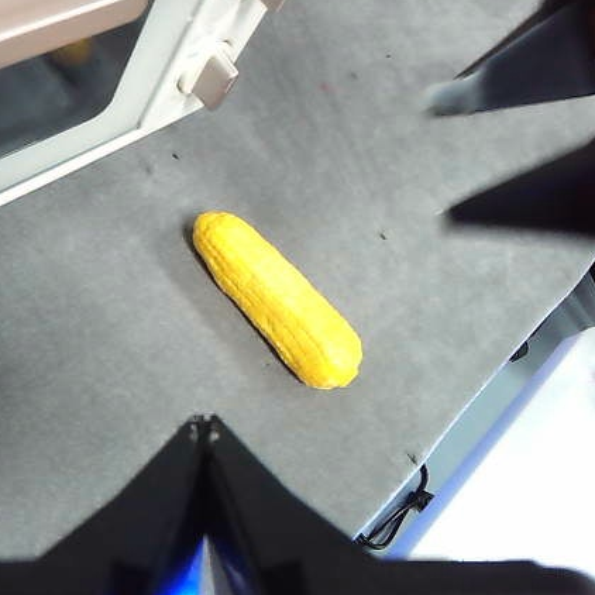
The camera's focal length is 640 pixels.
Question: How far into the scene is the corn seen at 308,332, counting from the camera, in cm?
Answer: 37.1 cm

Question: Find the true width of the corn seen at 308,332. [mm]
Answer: 42 mm

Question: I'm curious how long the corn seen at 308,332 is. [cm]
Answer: 13.3 cm

